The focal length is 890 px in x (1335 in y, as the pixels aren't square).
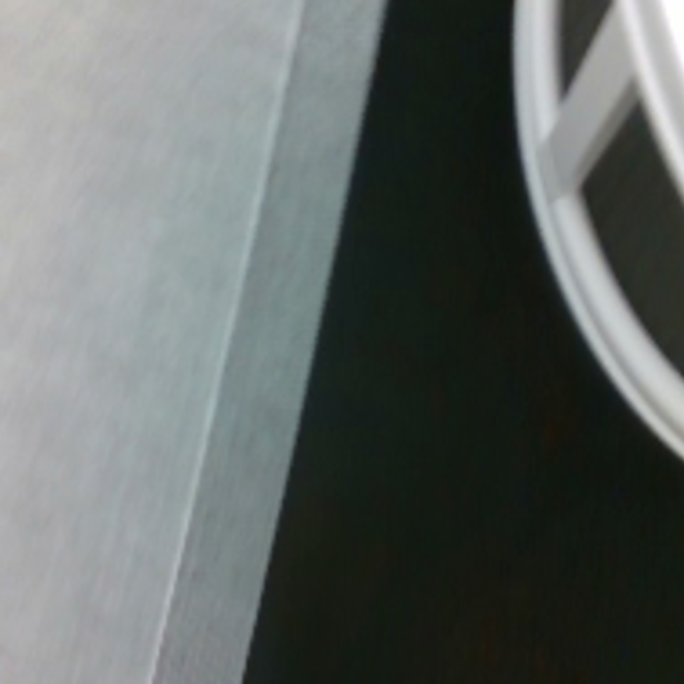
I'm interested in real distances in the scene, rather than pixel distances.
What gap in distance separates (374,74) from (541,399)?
14.1 cm

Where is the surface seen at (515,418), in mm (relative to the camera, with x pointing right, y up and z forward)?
(88, -26, 447)

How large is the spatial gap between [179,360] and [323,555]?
0.323 ft

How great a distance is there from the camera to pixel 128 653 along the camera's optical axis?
43.7 centimetres

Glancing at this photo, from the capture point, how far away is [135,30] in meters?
0.467

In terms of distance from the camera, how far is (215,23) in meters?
0.468

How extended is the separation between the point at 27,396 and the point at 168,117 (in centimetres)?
11.8

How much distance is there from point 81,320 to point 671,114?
29.2 centimetres

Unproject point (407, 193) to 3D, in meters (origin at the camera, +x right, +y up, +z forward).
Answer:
(0.034, 0.051, 0.458)

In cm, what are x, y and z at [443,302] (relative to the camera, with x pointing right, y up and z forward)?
(5.2, 1.4, 45.3)

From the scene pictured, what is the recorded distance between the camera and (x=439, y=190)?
45.9 cm

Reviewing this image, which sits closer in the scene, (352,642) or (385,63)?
(352,642)

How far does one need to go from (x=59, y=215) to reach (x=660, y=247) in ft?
0.992

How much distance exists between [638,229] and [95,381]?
276 millimetres

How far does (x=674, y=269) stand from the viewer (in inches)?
17.41

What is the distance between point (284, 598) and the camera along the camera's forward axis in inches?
17.26

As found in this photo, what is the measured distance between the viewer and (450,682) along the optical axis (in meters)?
0.434

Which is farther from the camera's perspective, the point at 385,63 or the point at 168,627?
the point at 385,63

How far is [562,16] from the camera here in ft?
1.448

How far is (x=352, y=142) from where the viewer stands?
0.461m
